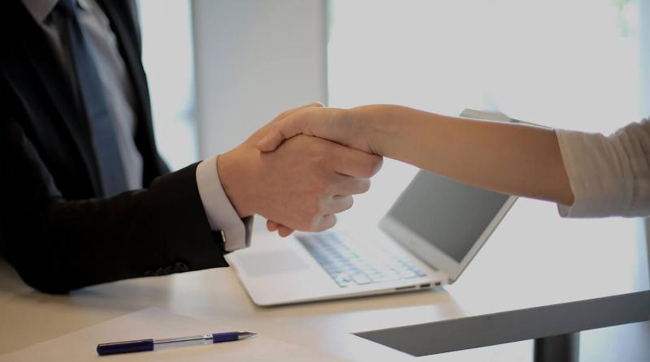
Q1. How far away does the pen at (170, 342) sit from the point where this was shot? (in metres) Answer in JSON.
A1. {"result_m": 1.01}

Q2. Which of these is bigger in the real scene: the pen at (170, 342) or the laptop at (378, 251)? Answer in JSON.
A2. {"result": "laptop"}

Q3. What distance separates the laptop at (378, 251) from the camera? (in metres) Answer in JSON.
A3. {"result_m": 1.27}

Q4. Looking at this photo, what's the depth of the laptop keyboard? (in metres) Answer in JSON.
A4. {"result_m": 1.22}

